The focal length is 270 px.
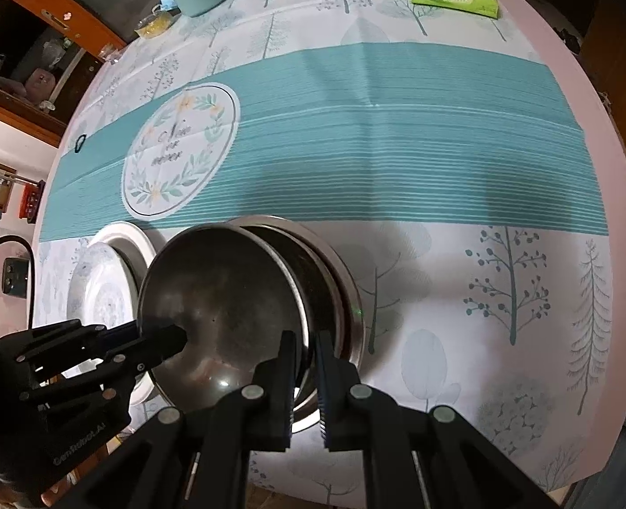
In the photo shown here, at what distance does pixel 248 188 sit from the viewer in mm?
244

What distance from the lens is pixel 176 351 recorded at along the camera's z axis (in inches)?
5.42

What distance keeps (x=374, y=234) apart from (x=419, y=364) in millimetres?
105

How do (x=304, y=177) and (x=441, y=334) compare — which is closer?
(x=441, y=334)

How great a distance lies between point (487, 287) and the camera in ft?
0.573

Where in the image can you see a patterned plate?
[98,290]

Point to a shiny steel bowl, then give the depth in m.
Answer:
(223,299), 0.153 m

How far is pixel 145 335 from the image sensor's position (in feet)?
0.415

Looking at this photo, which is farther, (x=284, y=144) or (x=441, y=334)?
(x=284, y=144)

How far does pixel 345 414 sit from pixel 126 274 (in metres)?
0.249

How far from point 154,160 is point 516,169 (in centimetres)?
40.1

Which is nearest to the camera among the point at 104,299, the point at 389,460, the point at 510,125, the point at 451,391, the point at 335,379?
the point at 389,460

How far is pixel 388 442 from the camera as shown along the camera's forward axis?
5.3cm

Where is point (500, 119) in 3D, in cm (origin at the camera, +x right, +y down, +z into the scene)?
(18.0, -13.1, 19.1)

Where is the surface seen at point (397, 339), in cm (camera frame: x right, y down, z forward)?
(6.3, 6.2, 18.7)

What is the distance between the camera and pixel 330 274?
0.144 meters

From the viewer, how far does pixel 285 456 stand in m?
0.188

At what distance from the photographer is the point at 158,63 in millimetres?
366

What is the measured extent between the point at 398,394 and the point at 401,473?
153mm
